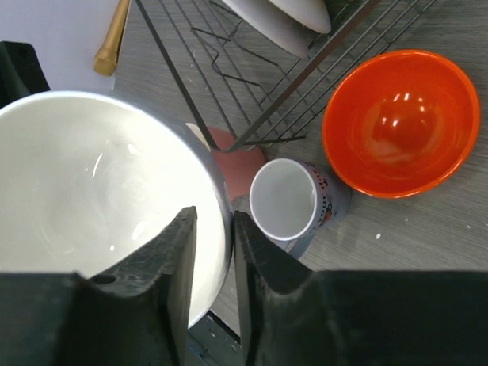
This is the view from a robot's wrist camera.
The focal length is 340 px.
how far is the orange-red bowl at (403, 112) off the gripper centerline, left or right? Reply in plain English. Best guess: 6.0 inches to the right.
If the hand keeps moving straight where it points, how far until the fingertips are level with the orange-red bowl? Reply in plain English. The orange-red bowl: 5.4 inches.
